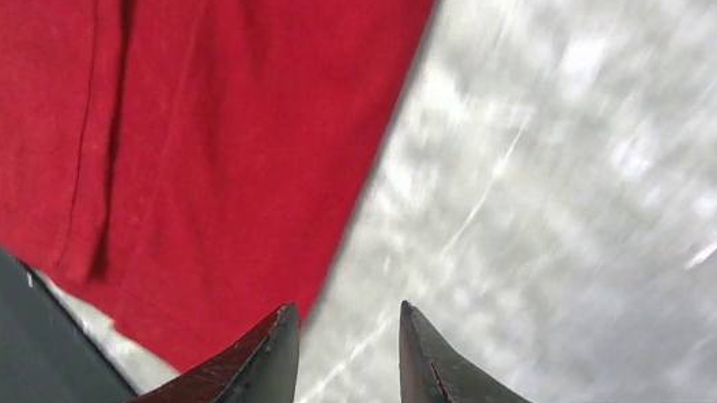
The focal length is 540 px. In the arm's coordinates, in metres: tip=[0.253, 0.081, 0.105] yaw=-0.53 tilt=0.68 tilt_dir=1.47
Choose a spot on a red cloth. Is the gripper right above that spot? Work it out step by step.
Red cloth: at (159, 105)
Where the gripper would land: (425, 240)
Gap right in the picture ≈ -0.127 m
Gap up in the picture ≈ 0.058 m
Picture right, in the arm's axes = (cos(yaw), sin(yaw)) = (cos(-0.53), sin(-0.53)) = (0.863, -0.506)
Picture up, in the arm's axes = (-sin(yaw), cos(yaw)) = (0.506, 0.863)
Move = gap right × picture right + gap up × picture up = -0.127 × (0.863, -0.506) + 0.058 × (0.506, 0.863) = (-0.080, 0.114) m
New position = tip + move = (0.253, 0.081) + (-0.080, 0.114) = (0.173, 0.195) m
Length of the move = √((-0.080)² + 0.114²) = 0.139 m
Lined up (within 0.02 m)? 0.139 ≥ 0.02, so no
